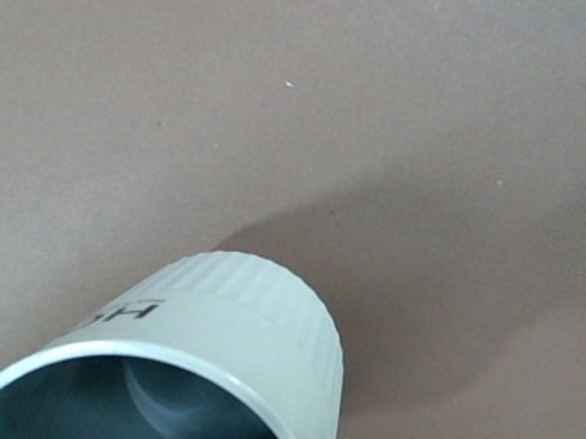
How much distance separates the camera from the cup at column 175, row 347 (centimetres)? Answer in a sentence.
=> The cup at column 175, row 347 sits about 14.3 centimetres away.
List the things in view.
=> A hollow white cylinder with dark lettering
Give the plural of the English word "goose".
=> Geese
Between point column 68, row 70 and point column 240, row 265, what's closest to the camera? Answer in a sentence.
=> The nearer one is point column 240, row 265.
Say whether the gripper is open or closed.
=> I can't tell whether the gripper is open or closed, because no fingers or jaws are clearly visible.
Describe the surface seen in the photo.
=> A plain brownish surface
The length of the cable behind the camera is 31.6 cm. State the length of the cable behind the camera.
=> The cable behind the camera is 31.6 cm long.
